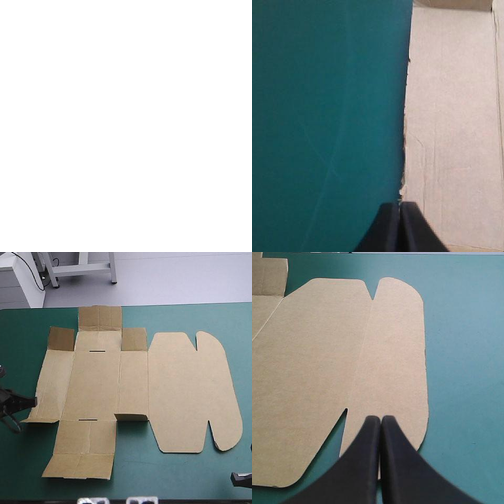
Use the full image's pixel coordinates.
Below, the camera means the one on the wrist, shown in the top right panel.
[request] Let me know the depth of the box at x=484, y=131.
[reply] About 0.340 meters
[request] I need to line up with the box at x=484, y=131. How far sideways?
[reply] 0.093 meters to the right
